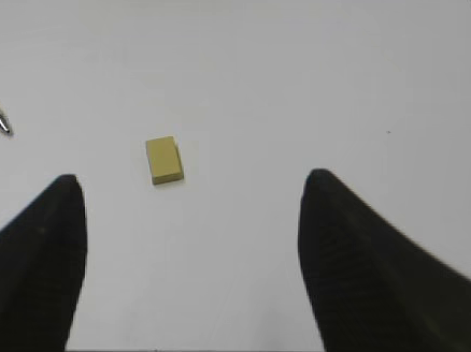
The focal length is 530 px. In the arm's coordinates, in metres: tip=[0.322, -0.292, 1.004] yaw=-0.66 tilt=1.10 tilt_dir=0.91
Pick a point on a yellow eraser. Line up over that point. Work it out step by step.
Yellow eraser: pixel (161, 150)
Going straight down, the gripper lands: below the picture
Offset right in the picture ≈ -0.022 m
Offset up in the picture ≈ 0.154 m
Picture right, in the arm's axes = (cos(yaw), sin(yaw)) = (cos(-0.66), sin(-0.66)) = (0.790, -0.613)
Picture up, in the arm's axes = (-sin(yaw), cos(yaw)) = (0.613, 0.790)
Move = offset right * picture right + offset up * picture up = -0.022 * (0.790, -0.613) + 0.154 * (0.613, 0.790) = (0.077, 0.135) m
New position = tip + move = (0.322, -0.292) + (0.077, 0.135) = (0.399, -0.157) m
Length of the move = sqrt(0.077^2 + 0.135^2) = 0.155 m
Lined up already (within 0.02 m)? 0.155 >= 0.02, so no
